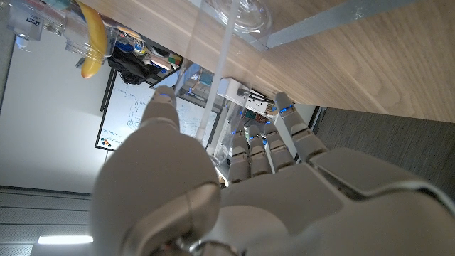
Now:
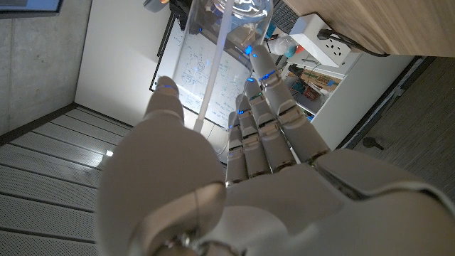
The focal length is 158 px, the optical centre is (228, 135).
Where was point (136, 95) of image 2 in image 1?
[79, 157]
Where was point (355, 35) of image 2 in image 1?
[266, 91]
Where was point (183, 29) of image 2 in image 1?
[126, 81]
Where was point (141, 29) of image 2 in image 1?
[79, 87]
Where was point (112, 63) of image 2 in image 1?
[43, 128]
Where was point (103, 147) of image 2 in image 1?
[34, 233]
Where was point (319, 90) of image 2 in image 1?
[267, 115]
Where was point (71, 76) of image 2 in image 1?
out of view
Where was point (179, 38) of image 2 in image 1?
[124, 90]
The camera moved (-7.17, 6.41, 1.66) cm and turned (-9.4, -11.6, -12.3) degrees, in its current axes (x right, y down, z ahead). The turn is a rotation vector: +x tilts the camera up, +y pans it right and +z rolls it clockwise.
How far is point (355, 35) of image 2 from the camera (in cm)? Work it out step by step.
Same point in image 1: (266, 91)
Lens distortion: small, but non-square pixels can throw off triangulation
Depth by eye ~ 34.3 cm
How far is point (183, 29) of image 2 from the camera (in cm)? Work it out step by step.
Same point in image 1: (126, 81)
Lens distortion: small, but non-square pixels can throw off triangulation
Depth by eye ~ 147.8 cm
